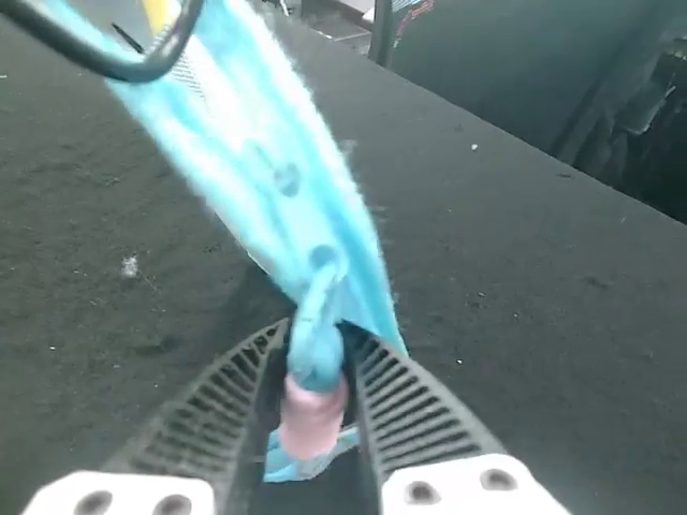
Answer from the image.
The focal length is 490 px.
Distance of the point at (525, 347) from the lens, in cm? 28.9 centimeters.
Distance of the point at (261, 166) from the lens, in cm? 13.1 centimeters.
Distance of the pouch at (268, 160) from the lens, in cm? 13.1 centimeters.
